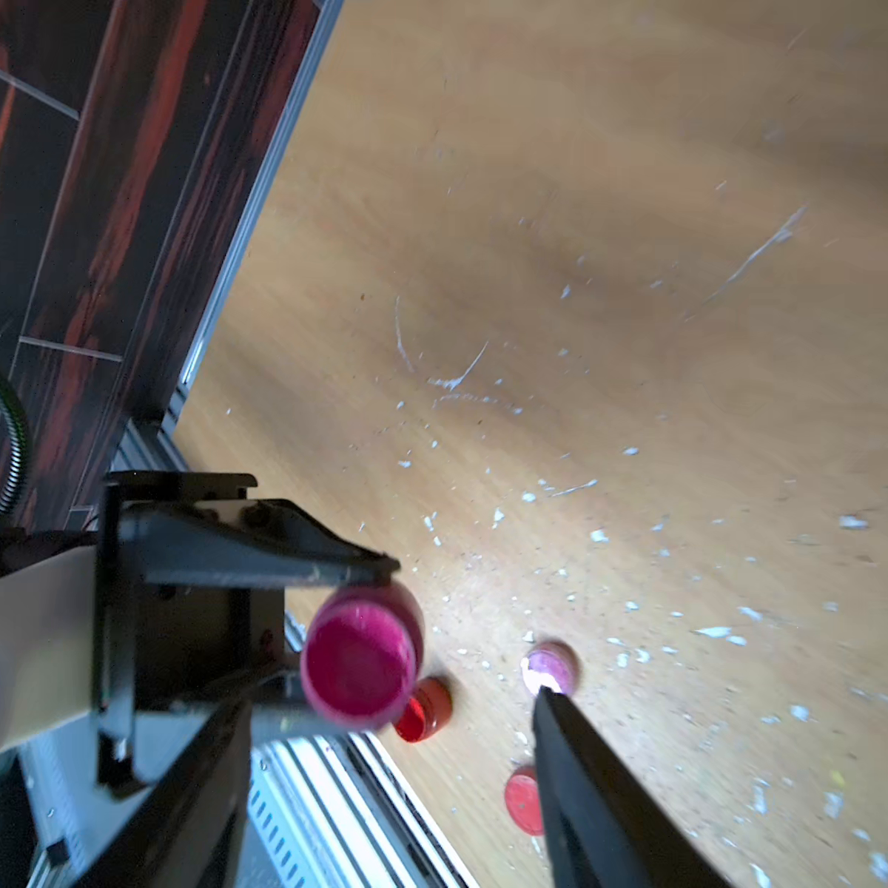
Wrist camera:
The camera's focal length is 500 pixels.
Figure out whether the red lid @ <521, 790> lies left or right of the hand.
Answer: right
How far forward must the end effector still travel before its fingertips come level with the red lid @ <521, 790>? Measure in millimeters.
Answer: ~128 millimeters
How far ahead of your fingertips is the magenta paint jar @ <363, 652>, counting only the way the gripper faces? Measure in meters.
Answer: ~0.030 meters
